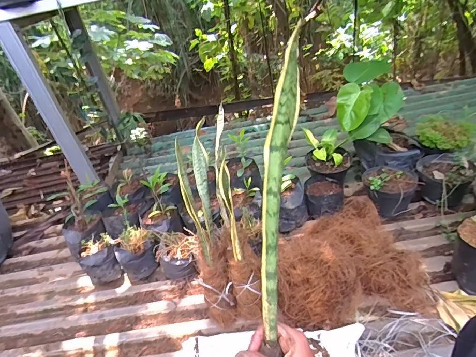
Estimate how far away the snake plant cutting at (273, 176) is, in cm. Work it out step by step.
Opposite edges: (299, 20), (267, 340)
True size: about 39.3 cm
Size in the image = sqrt((299 - 267)^2 + (340 - 20)^2) = 322 px
Focal length: about 320 px
Depth = focal length * true size / size in the image = 320 * 39.3 / 322 = 39.1 cm
